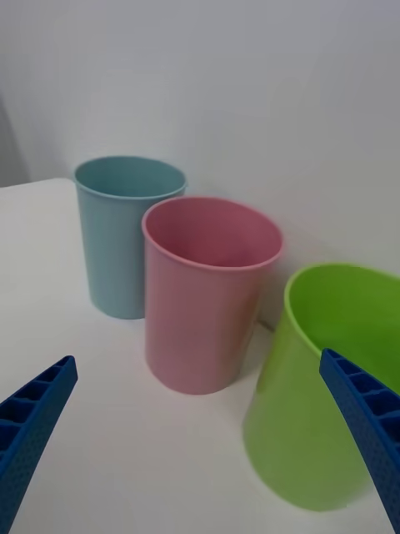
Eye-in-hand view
At its longest, the pink bin at (204, 309) measures roughly 10.5 in.
The span of the pink bin at (204, 309) from edge to edge is 5.6 in.
The vector from the pink bin at (204, 309) to the green bin at (309, 434) has a length of 6.0 in.
